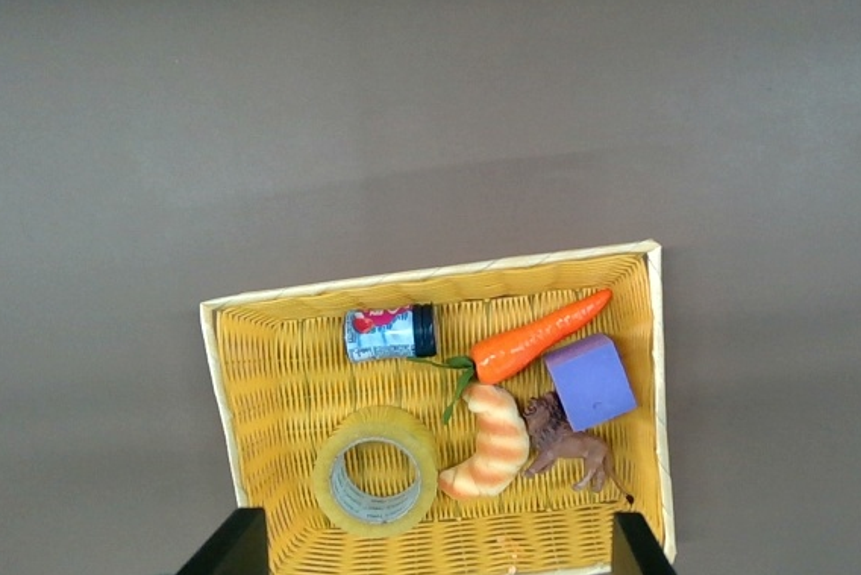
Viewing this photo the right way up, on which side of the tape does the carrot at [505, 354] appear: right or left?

Right.

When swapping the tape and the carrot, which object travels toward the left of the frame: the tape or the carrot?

The carrot.

